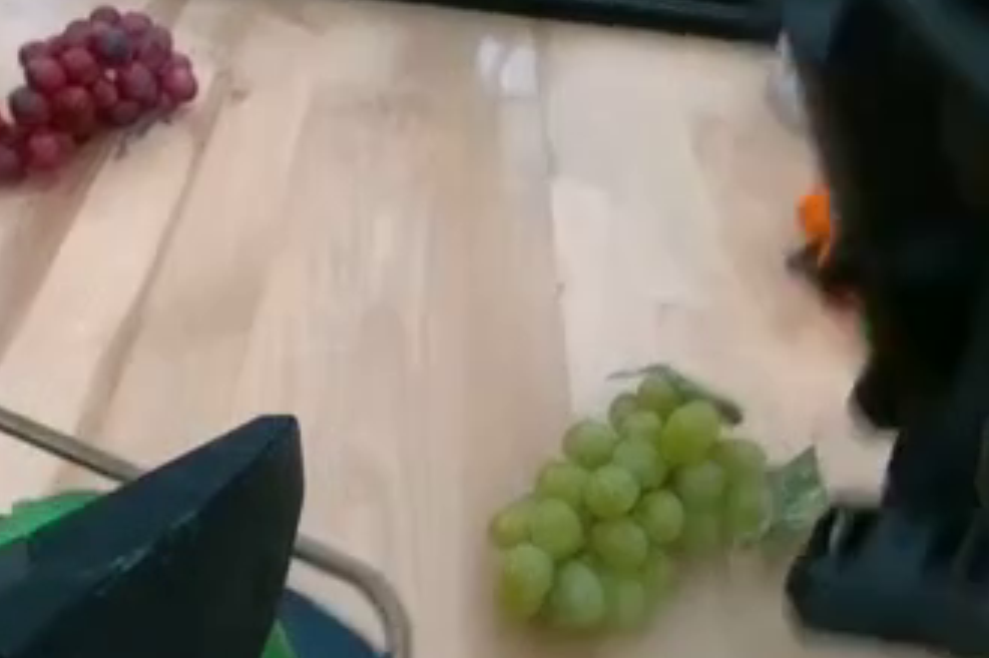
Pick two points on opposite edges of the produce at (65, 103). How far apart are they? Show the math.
Physical size ≈ 5.5 cm
Edge pixels: (37, 39), (83, 143)
Size in pixels = √((83 - 37)² + (143 - 39)²) = 114 px
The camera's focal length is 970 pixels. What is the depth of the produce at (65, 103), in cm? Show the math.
Depth = focal length · physical size / size in pixels = 970 · 5.5 / 114 = 46.8 cm
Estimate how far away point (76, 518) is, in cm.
7.8
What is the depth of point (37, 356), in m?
0.395
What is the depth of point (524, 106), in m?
0.610
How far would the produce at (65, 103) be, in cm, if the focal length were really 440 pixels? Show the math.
Depth = focal length · physical size / size in pixels = 440 · 5.5 / 114 = 21.2 cm
